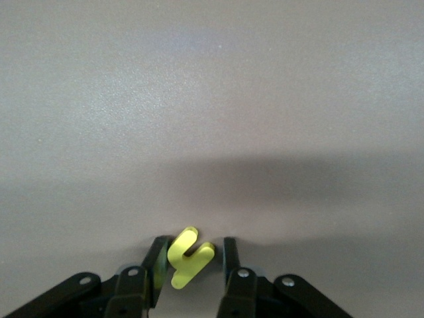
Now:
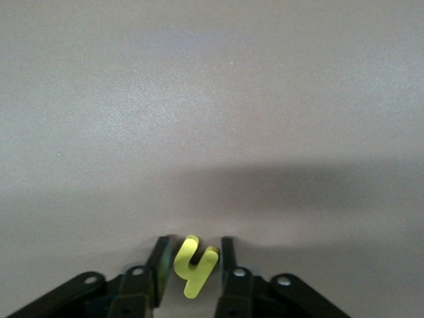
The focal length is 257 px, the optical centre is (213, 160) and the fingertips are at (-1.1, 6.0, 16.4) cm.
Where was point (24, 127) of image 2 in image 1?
[1, 111]
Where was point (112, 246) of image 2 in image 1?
[103, 242]
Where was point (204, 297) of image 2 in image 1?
[199, 294]
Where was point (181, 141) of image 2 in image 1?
[168, 127]
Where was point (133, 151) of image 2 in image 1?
[118, 137]
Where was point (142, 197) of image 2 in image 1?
[128, 185]
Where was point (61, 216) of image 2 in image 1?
[44, 204]
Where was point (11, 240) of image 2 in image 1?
out of view
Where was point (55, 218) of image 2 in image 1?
[37, 206]
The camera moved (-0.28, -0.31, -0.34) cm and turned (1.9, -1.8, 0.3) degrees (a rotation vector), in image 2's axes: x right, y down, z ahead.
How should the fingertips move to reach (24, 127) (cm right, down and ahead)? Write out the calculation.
Same point in image 1: (1, 111)
Lens distortion: small
Without the rotation = (1, 111) rotated by (-1.9, 1.8, -0.3) degrees = (15, 122)
Parallax in x = 15 - 24 = -9 px, too small to triangulate
Depth by eye ≈ 16.5 cm
Right of the camera ≈ -12.3 cm
Down from the camera ≈ -2.1 cm
Offset = (right, down, depth) - fingertips = (-12.3, -2.1, 16.5) - (-1.1, 6.0, 16.4) = (-11.2, -8.1, 0.1) cm
Between the fingers? no
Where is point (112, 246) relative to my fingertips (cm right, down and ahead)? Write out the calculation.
Same point in image 1: (103, 242)
Lens distortion: small
Without the rotation = (103, 242) rotated by (-1.9, 1.8, -0.3) degrees = (112, 251)
Parallax in y = 251 - 246 = 5 px, too small to triangulate
Depth by eye ≈ 16.5 cm
Right of the camera = (x - centre x) × depth / focal length = (112 - 213) × 16.5 / 257 = -6.5 cm
Down from the camera = (y - centre y) × depth / focal length = (246 - 160) × 16.5 / 257 = 5.5 cm
Offset = (right, down, depth) - fingertips = (-6.5, 5.5, 16.5) - (-1.1, 6.0, 16.4) = (-5.4, -0.5, 0.1) cm
Between the fingers? no
